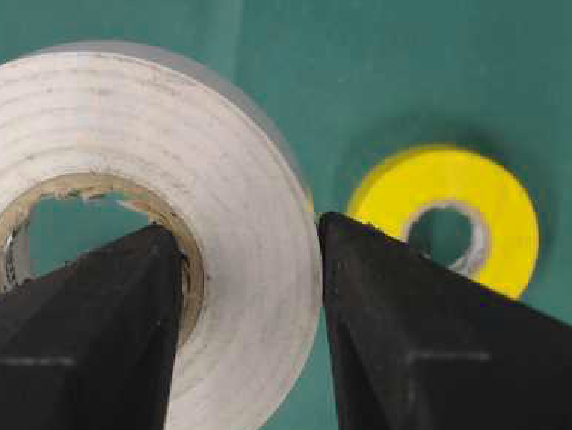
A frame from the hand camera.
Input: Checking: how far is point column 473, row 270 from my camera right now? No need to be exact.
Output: 38cm.
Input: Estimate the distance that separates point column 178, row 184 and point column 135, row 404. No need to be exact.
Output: 4cm or so.
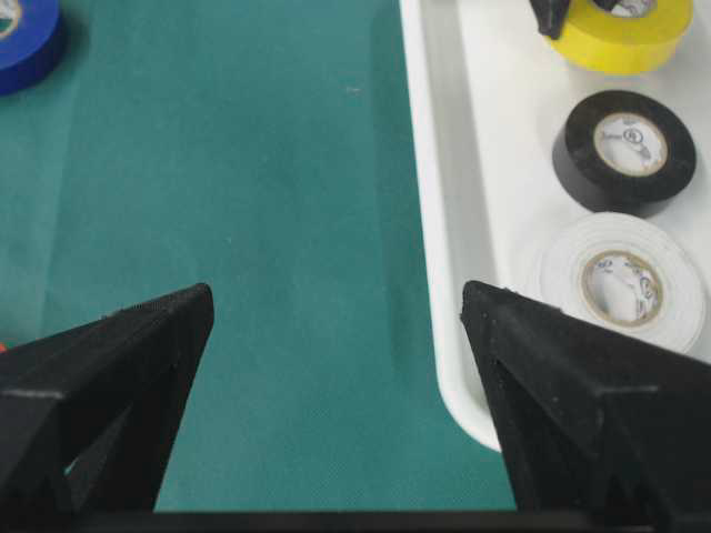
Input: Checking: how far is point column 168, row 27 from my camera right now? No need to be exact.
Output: 38cm.
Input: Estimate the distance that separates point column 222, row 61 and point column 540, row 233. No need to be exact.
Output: 18cm or so.
